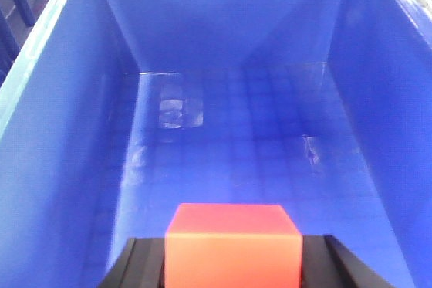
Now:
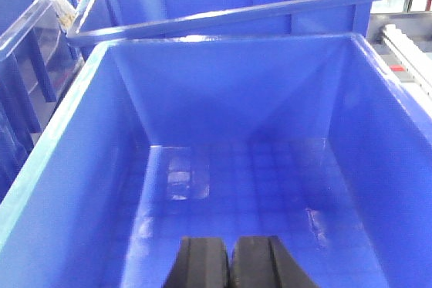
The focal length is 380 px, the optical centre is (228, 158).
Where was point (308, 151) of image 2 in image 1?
[306, 76]
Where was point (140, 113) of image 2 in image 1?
[127, 36]
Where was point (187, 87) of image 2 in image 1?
[177, 6]
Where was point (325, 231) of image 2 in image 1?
[322, 156]
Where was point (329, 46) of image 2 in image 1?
out of view
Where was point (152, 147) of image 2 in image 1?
[141, 73]
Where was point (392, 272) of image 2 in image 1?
[388, 194]
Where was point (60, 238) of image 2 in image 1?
[49, 165]
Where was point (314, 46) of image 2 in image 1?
out of view
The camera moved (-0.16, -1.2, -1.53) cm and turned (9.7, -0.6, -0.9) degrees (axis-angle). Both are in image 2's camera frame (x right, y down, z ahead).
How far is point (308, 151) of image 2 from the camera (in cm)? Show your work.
Same point in image 1: (306, 76)
Lens distortion: small
With the camera's turn undone = (306, 76) rotated by (-9.7, 0.6, 0.9) degrees = (309, 143)
Shift in y = 143 − 151 = -8 px, too small to triangulate
Depth by eye ≈ 57.9 cm
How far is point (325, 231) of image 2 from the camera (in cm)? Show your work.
Same point in image 1: (322, 156)
Lens distortion: small
With the camera's turn undone = (322, 156) rotated by (-9.7, 0.6, 0.9) degrees = (327, 223)
Shift in y = 223 − 231 = -8 px, too small to triangulate
Depth by eye ≈ 45.5 cm
